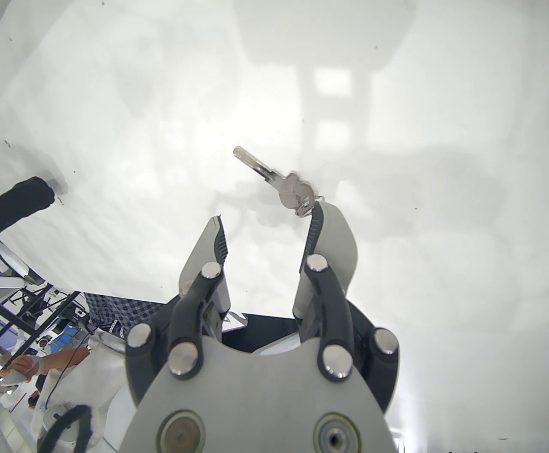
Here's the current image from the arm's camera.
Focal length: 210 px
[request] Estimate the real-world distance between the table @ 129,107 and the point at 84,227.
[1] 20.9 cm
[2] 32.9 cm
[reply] 1
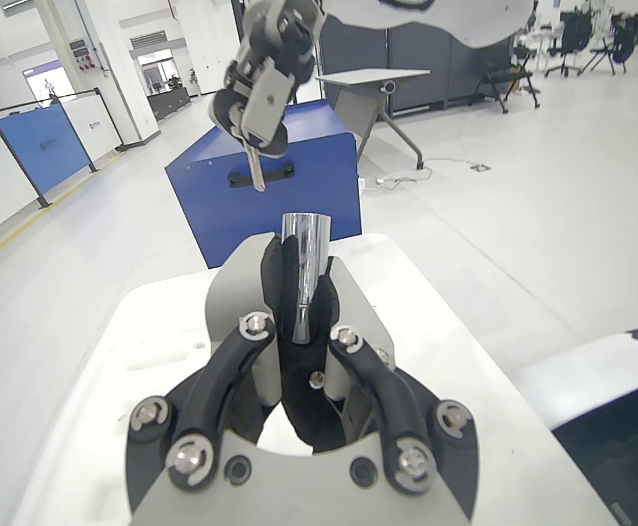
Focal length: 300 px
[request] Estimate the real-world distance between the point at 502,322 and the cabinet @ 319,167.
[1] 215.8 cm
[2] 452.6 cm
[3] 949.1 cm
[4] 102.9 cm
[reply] 4
